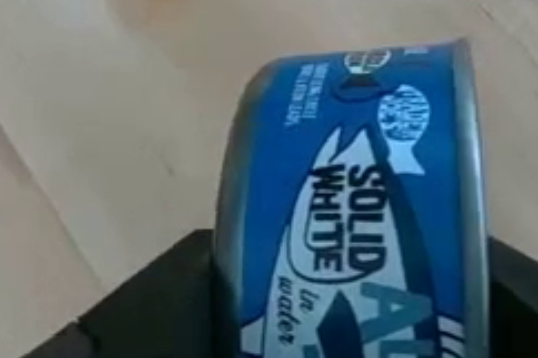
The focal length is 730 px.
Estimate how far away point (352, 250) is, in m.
0.087
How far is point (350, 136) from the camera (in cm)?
9.4
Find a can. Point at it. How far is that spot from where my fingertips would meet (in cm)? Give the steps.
Where the fingertips would meet: pixel (346, 265), depth ≈ 10.9 cm
Can: pixel (352, 223), depth ≈ 8.8 cm
Forward = object depth - fingertip depth = 8.8 - 10.9 = -2.1 cm
Right of the fingertips ≈ -0.1 cm
Down from the fingertips ≈ -0.9 cm
Straight-line distance = sqrt(forward^2 + right^2 + down^2) = sqrt((-2.1)^2 + (-0.1)^2 + (-0.9)^2) = 2.3 cm
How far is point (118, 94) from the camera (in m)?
0.192
